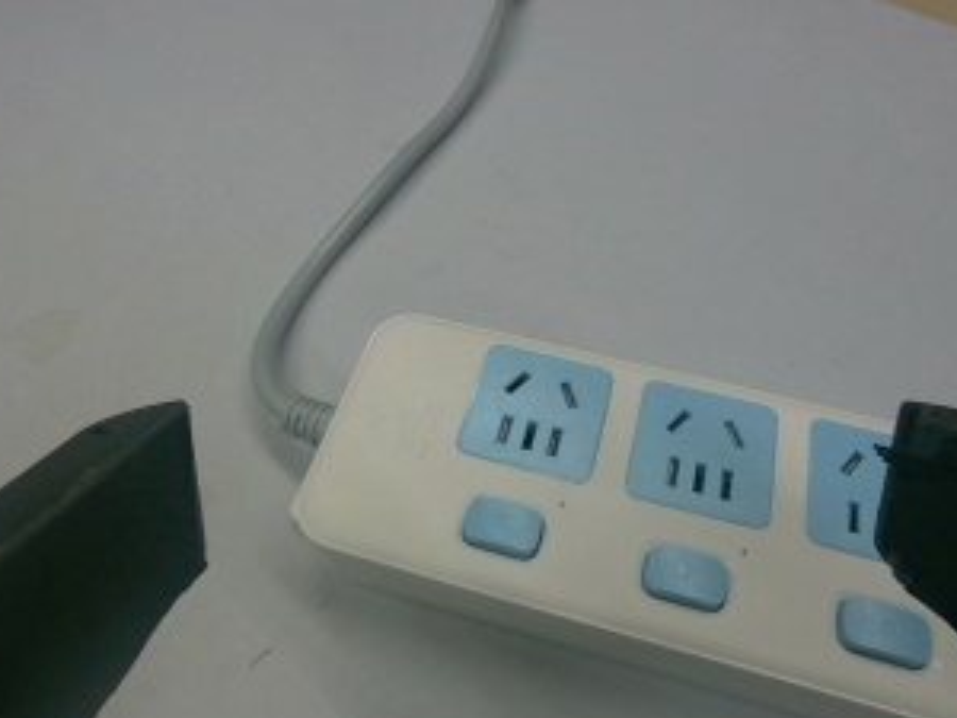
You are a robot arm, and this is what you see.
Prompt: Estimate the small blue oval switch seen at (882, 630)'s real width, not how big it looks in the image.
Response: Something like 12 millimeters.

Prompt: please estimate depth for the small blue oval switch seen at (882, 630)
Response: 145 millimeters from the camera.

